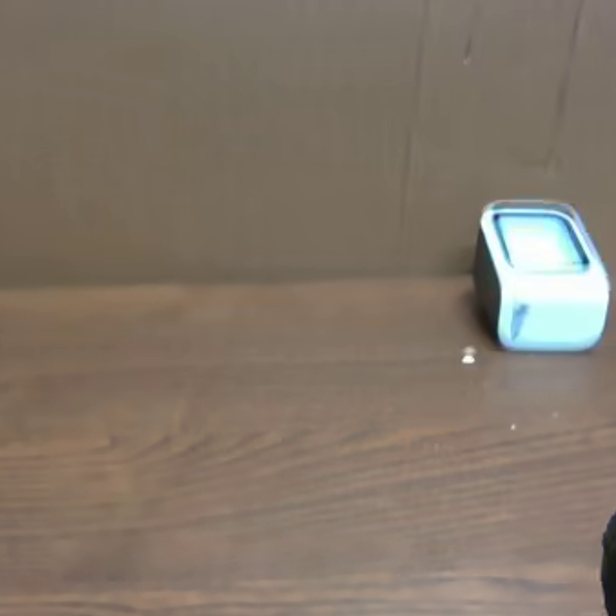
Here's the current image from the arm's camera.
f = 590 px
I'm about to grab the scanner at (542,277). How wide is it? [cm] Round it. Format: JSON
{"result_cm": 11}
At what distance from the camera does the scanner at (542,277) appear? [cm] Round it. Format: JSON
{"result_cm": 48}
